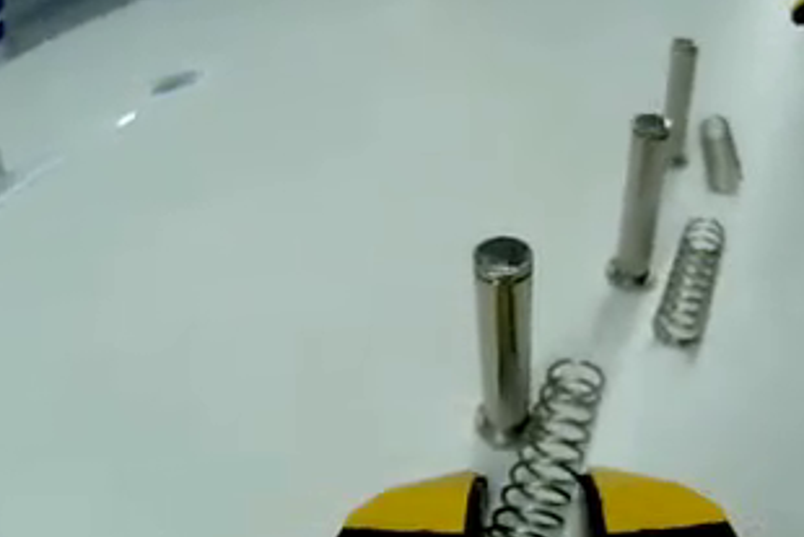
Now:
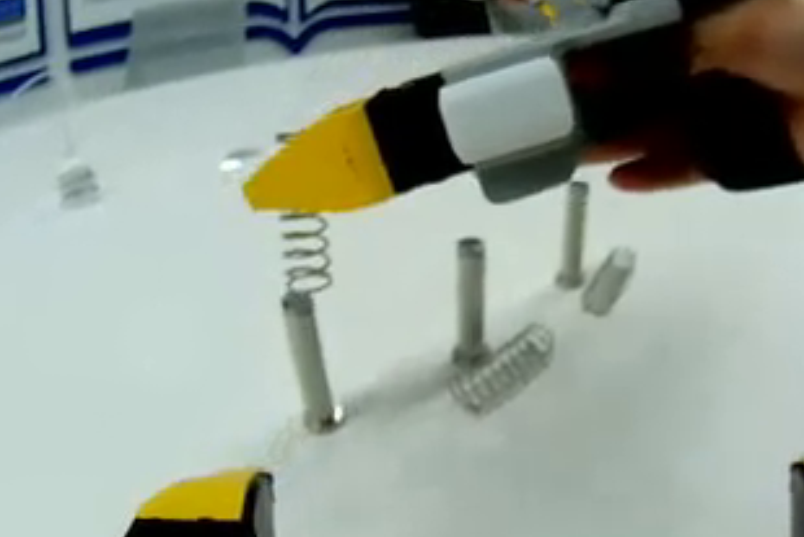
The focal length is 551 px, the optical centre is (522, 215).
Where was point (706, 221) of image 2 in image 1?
[748, 82]
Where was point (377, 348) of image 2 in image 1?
hidden
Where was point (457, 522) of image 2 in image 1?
[756, 499]
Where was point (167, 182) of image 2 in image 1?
[88, 140]
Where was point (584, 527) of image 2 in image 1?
out of view
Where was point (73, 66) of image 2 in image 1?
out of view
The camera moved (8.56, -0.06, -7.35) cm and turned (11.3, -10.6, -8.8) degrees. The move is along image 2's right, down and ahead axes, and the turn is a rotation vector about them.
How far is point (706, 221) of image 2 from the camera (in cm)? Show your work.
Match in image 1: (748, 82)
Lens distortion: too large to triangulate
Depth: about 39.2 cm
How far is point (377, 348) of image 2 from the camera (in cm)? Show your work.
Match in image 1: hidden, so can't triangulate
Depth: about 24.4 cm
